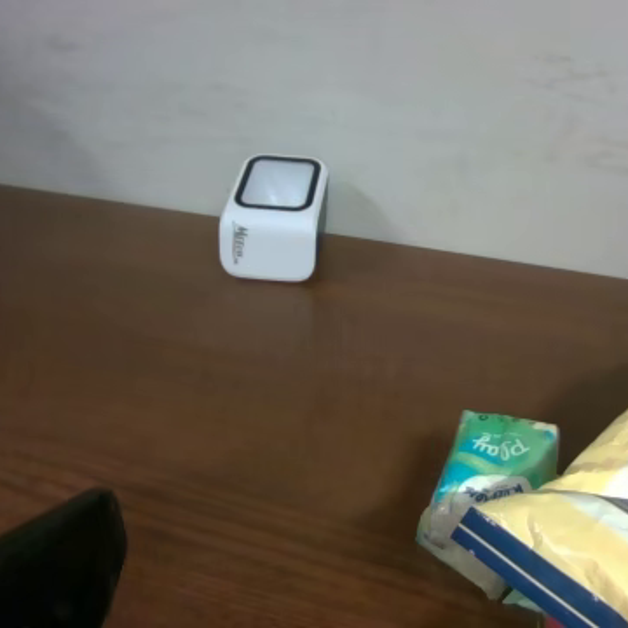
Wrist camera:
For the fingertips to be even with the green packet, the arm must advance 14.3 cm.
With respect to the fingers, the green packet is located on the right.
